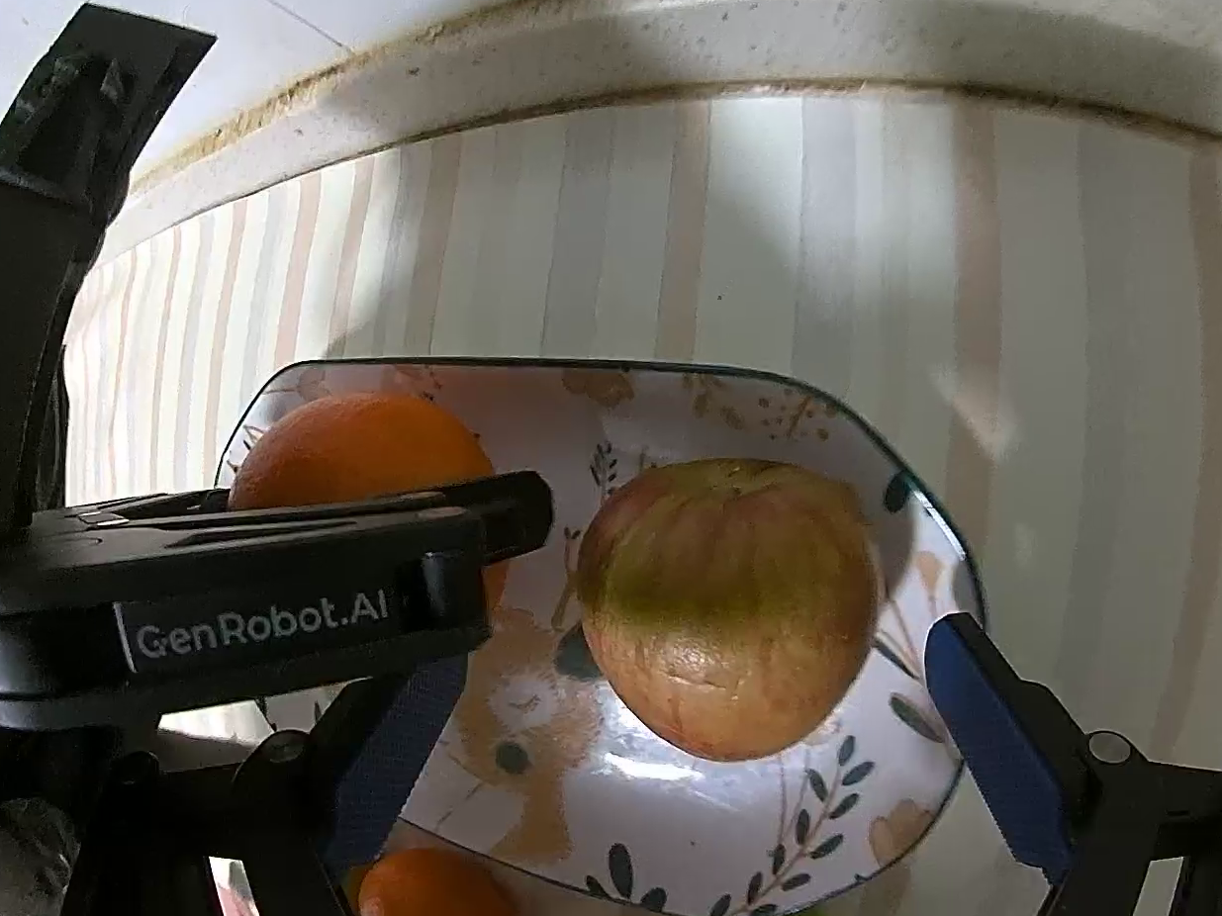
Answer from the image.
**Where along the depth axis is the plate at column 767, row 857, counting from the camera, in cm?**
14 centimeters

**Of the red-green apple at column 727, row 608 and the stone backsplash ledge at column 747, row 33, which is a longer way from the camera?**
The stone backsplash ledge

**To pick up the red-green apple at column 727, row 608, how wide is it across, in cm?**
6 centimeters

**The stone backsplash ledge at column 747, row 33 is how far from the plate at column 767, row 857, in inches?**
9 inches

